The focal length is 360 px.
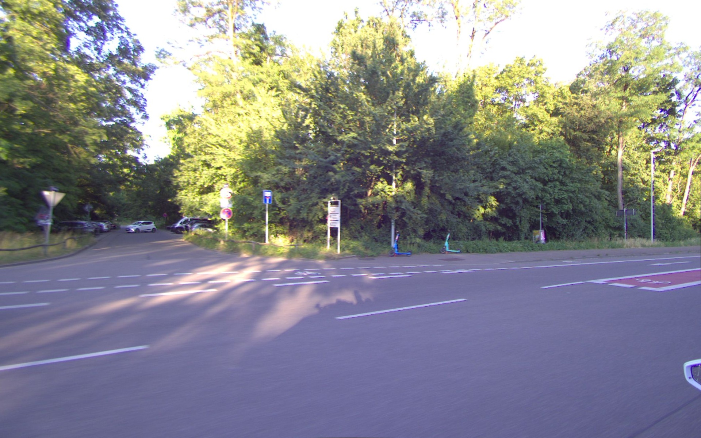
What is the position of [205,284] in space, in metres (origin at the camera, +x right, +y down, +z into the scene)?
(-3.55, 1.46, 8.63)

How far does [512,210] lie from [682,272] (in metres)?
12.4

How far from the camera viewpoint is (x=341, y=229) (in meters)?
19.0

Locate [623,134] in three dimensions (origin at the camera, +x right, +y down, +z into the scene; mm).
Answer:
(25079, -7742, 33423)

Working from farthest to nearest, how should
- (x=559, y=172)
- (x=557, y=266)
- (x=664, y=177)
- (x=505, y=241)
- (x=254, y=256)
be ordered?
(x=664, y=177) → (x=559, y=172) → (x=505, y=241) → (x=254, y=256) → (x=557, y=266)

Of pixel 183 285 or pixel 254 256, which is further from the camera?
pixel 254 256

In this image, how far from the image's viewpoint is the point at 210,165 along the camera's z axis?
25.2 m

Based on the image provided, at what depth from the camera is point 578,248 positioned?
24187 mm

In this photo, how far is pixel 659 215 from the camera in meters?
36.5

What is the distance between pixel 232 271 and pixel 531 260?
13.5 metres

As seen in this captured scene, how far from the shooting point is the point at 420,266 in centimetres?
1313

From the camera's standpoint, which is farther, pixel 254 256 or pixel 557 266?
pixel 254 256

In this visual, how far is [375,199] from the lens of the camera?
17.4m

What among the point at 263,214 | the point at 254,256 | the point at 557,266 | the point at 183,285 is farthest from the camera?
the point at 263,214

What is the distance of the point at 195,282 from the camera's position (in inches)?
349

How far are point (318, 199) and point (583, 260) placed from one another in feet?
42.9

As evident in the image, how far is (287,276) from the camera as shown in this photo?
10.1 m

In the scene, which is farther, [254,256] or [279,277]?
[254,256]

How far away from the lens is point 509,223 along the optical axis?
84.1 ft

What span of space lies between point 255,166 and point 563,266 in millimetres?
15890

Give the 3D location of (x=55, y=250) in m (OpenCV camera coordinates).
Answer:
(-13.61, 1.26, 16.45)

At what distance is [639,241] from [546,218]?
11.4 metres

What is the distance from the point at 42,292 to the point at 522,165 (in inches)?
972
